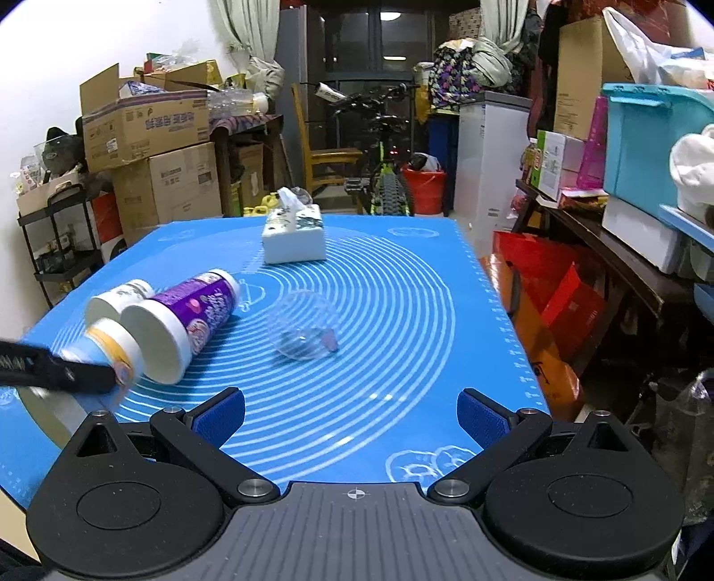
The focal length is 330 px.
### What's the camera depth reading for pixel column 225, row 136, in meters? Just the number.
1.24

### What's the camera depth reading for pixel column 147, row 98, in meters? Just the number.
0.78

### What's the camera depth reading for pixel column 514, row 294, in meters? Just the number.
0.67

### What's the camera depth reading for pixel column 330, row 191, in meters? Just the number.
2.61

